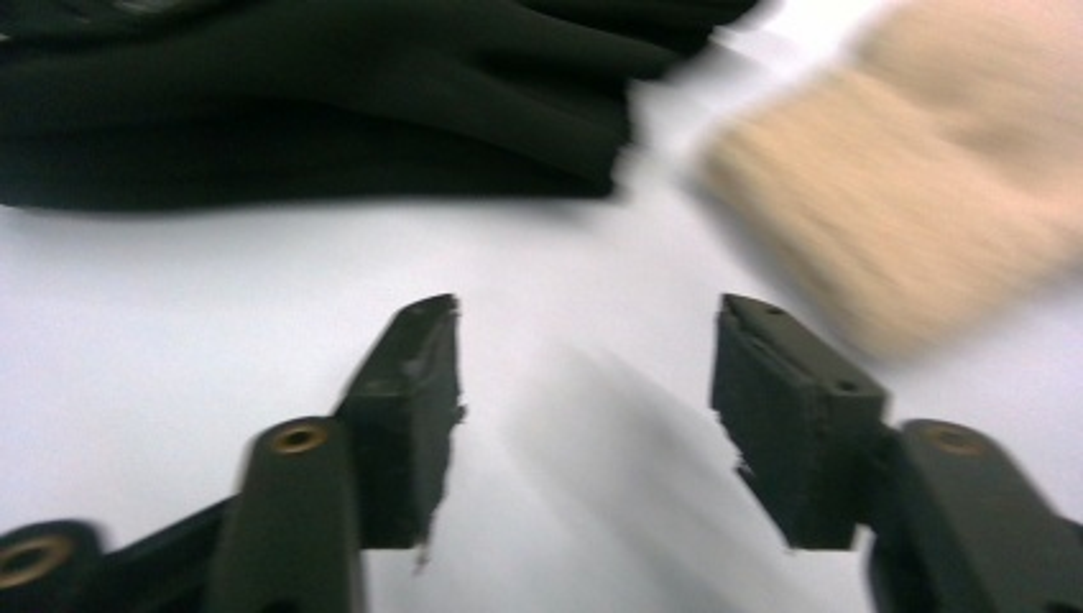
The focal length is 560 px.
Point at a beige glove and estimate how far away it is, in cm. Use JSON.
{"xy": [923, 215], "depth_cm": 12.8}
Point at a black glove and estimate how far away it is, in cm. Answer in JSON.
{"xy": [318, 105], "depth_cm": 14.1}
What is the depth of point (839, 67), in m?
0.15
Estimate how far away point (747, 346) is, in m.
0.08
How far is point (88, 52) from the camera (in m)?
0.13
